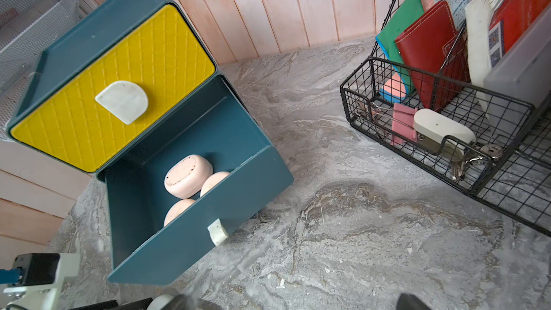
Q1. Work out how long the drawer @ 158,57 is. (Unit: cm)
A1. 18.1 cm

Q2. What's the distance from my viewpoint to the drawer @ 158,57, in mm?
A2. 221 mm

